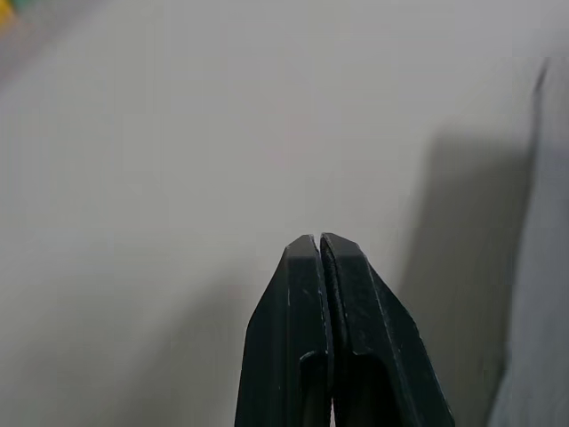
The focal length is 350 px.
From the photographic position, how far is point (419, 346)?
0.06m

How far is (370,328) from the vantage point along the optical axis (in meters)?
0.06

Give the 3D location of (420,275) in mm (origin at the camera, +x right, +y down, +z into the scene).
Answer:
(50, 22, 131)

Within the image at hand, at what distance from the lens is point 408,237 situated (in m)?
0.14

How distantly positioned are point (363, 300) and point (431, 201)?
3.80 inches

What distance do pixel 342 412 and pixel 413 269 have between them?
80mm

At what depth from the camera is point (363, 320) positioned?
0.06 metres

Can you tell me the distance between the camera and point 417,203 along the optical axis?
148mm

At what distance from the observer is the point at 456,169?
153mm

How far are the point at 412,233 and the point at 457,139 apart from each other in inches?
2.14

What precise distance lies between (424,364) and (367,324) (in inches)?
0.43

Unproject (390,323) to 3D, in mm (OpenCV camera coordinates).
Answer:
(19, 19, 63)

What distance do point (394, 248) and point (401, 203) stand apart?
0.02 meters

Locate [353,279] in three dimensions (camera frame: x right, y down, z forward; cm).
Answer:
(1.3, 1.3, 7.0)

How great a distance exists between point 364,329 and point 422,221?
9.4 cm

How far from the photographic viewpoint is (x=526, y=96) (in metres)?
0.17

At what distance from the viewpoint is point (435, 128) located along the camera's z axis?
16.6 centimetres

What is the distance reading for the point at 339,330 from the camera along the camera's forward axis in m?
0.06
